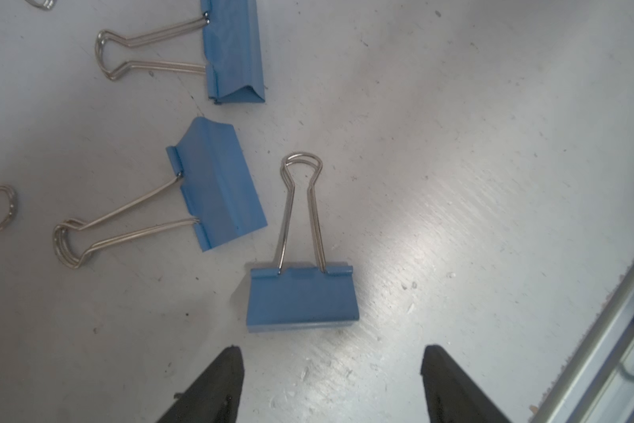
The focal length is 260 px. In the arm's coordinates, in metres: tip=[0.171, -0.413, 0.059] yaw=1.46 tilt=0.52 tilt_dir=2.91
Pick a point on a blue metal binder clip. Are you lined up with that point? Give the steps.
Blue metal binder clip: at (219, 192)
Going straight down, the gripper lands at: (316, 321)
Gap right in the picture ≈ -0.042 m
Gap up in the picture ≈ 0.056 m
Picture right, in the arm's axes = (cos(yaw), sin(yaw)) = (cos(1.46), sin(1.46)) = (0.111, 0.994)
Picture up, in the arm's axes = (-sin(yaw), cos(yaw)) = (-0.994, 0.111)
Move = gap right × picture right + gap up × picture up = -0.042 × (0.111, 0.994) + 0.056 × (-0.994, 0.111) = (-0.060, -0.036) m
Goal = tip + move = (0.171, -0.413) + (-0.060, -0.036) = (0.111, -0.449) m
Distance to move = √((-0.060)² + (-0.036)²) = 0.070 m
Lined up (within 0.02 m)? 0.070 ≥ 0.02, so no
